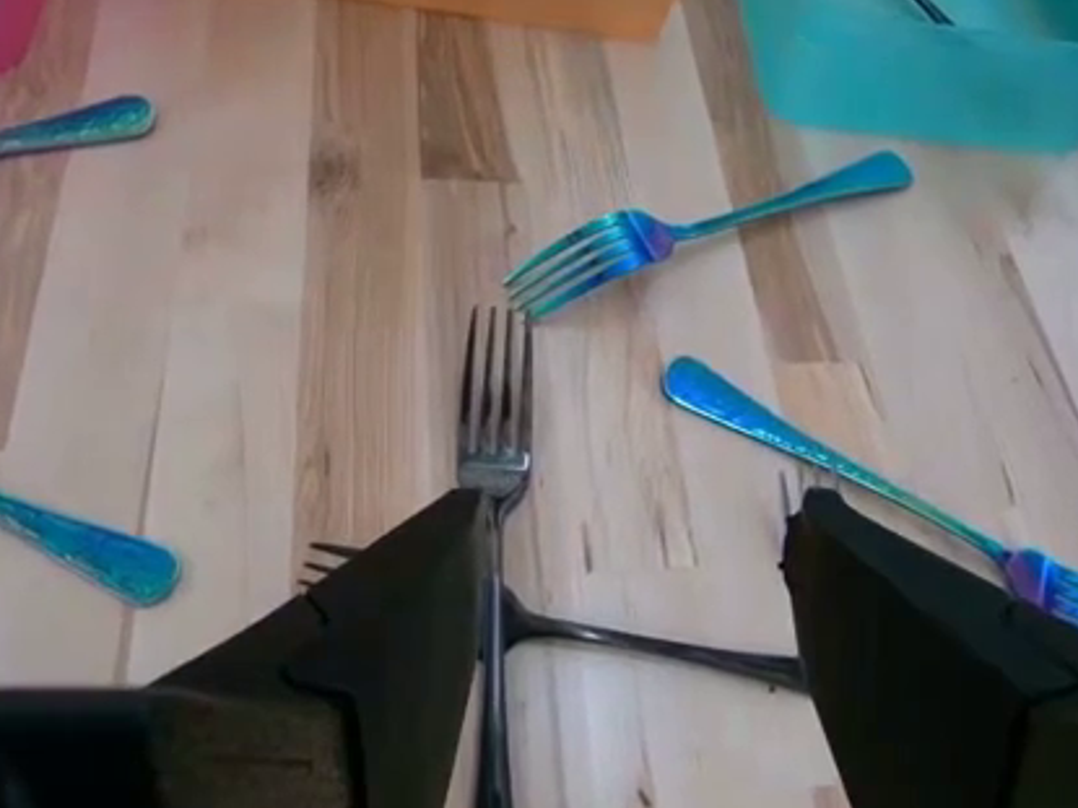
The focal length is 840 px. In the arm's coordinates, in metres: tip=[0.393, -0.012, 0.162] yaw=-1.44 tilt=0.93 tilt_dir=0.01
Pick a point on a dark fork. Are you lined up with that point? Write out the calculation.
Dark fork: pixel (489, 432)
Where the gripper would land if lowered straight down: (503, 739)
Offset right in the image ~ -0.008 m
Offset up in the image ~ 0.098 m
Image right, in the arm's axes = (cos(yaw), sin(yaw)) = (cos(-1.44), sin(-1.44)) = (0.130, -0.991)
Image up, in the arm's axes = (-sin(yaw), cos(yaw)) = (0.991, 0.130)
Move = offset right * image right + offset up * image up = -0.008 * (0.130, -0.991) + 0.098 * (0.991, 0.130) = (0.096, 0.021) m
Target = tip + move = (0.393, -0.012) + (0.096, 0.021) = (0.489, 0.009) m
Length of the move = sqrt(0.096**2 + 0.021**2) = 0.098 m
Lined up (within 0.02 m)? 0.098 >= 0.02, so no
